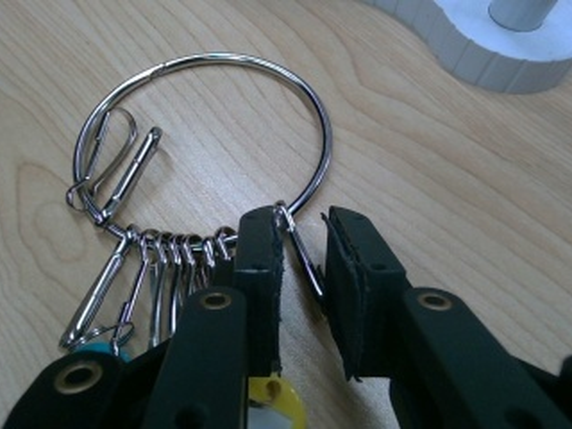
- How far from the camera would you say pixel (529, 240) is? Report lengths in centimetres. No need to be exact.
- 12 centimetres from the camera.
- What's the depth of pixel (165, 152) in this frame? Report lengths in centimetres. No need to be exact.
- It's 13 centimetres away.
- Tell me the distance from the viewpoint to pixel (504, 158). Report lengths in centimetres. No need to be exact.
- I'd say 14 centimetres.
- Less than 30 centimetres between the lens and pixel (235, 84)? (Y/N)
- Y
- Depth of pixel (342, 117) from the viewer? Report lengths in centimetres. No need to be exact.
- The depth is 14 centimetres.
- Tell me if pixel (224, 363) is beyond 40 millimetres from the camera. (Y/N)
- Y
